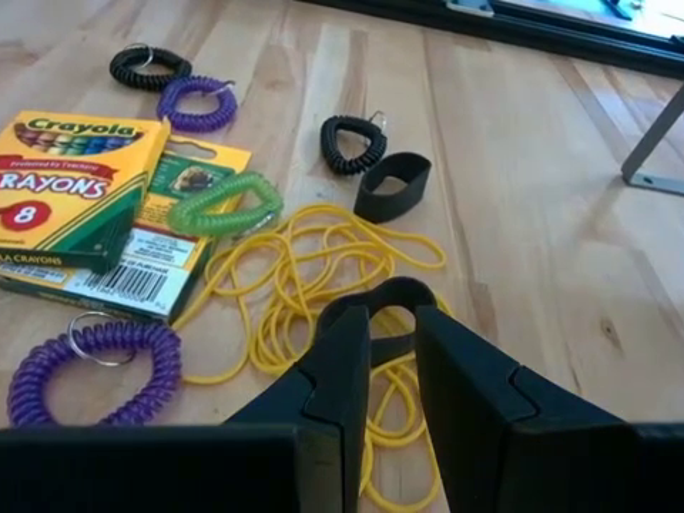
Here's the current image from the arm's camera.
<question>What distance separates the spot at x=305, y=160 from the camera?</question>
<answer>28.1 centimetres.</answer>
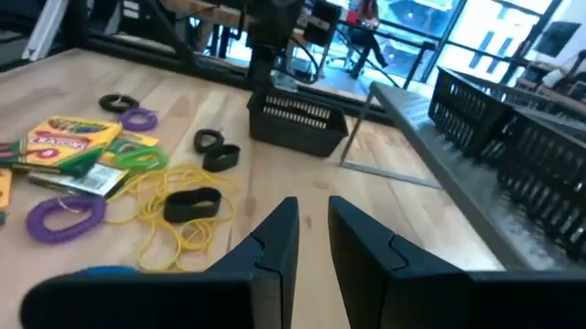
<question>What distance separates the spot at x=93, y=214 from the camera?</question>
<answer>25.5 centimetres.</answer>
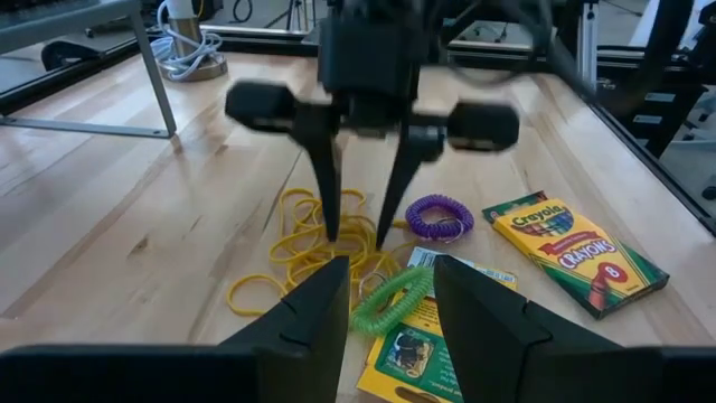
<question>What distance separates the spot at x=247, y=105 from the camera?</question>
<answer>22.9 centimetres.</answer>
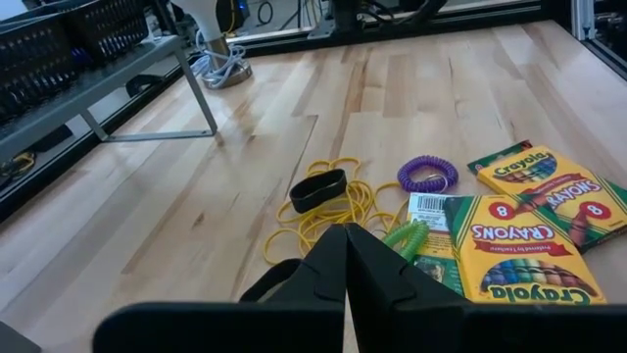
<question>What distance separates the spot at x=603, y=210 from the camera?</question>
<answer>22.7 centimetres.</answer>
